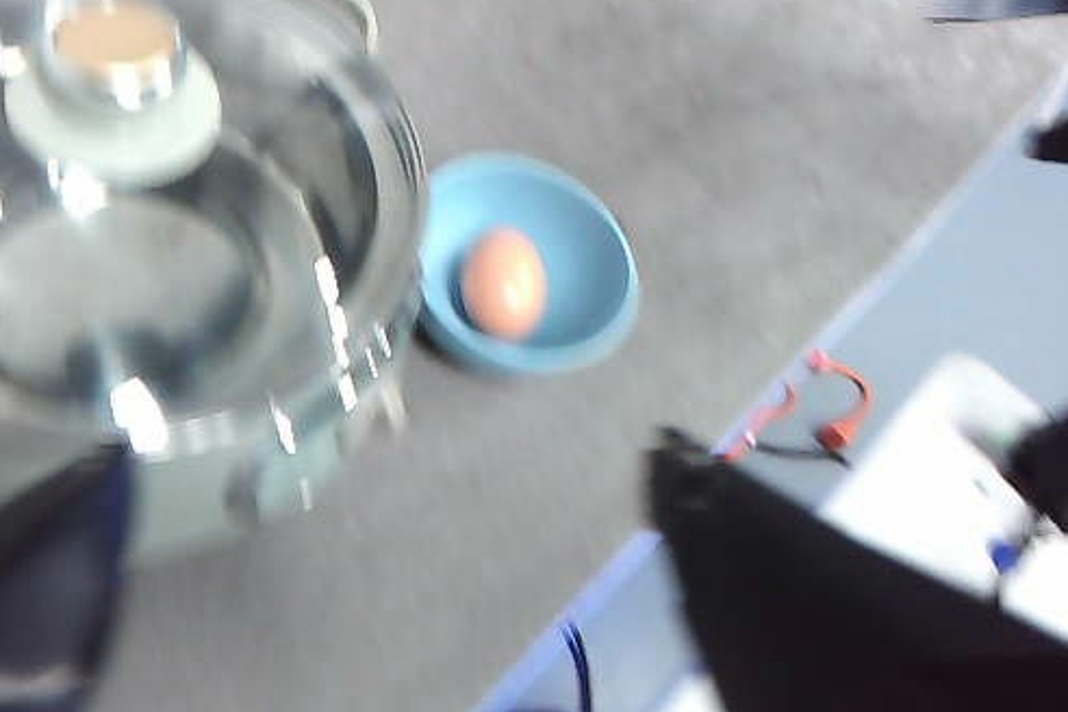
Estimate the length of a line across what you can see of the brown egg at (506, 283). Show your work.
Actual span ≈ 4.3 cm
Edges: (461, 283), (545, 283)
Span in the image = 545 - 461 = 84 px
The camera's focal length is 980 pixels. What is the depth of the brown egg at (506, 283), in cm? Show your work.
Depth = focal length · actual span / span in the image = 980 · 4.3 / 84 = 50.2 cm
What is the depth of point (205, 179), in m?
0.472
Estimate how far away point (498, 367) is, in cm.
47.4
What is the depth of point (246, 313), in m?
0.471
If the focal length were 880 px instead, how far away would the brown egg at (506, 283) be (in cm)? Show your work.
Depth = focal length · actual span / span in the image = 880 · 4.3 / 84 = 45.0 cm
